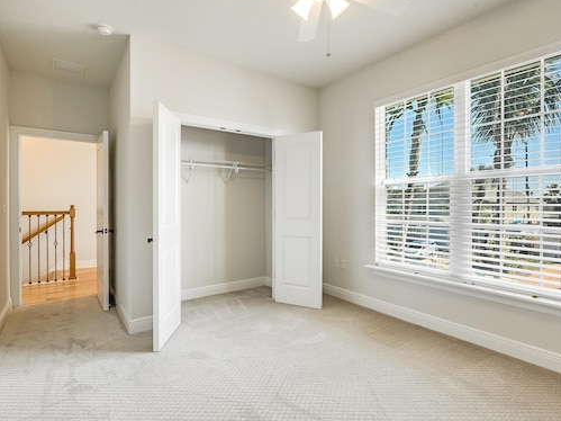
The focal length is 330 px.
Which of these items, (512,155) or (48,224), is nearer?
(512,155)

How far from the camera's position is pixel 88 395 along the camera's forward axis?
2188 millimetres

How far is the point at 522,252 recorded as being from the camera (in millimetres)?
2486

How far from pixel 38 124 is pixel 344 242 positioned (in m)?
4.04

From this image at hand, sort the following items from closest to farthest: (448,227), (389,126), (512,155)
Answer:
1. (512,155)
2. (448,227)
3. (389,126)

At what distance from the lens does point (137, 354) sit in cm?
280

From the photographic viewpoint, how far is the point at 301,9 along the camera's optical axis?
80.6 inches

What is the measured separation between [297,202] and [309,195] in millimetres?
193

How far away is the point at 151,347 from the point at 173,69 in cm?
269

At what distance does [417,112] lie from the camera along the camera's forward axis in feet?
10.8

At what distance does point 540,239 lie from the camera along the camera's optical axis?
237 centimetres

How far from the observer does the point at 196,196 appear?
4.46 metres

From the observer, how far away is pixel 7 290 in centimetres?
395

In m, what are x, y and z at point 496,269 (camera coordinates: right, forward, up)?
(1.83, 2.65, -0.50)

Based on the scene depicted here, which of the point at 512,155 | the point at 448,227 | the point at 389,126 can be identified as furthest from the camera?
the point at 389,126

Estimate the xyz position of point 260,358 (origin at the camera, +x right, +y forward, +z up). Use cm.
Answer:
(-15, 262, -117)

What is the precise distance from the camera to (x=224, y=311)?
381 centimetres

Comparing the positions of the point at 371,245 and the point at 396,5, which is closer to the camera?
the point at 396,5

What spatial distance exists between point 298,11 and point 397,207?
2214 millimetres

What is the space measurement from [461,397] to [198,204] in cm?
355

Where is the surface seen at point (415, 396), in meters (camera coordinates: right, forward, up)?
(0.86, 2.03, -1.18)

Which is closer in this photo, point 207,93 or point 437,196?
point 437,196

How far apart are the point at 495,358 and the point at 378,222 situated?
1704mm
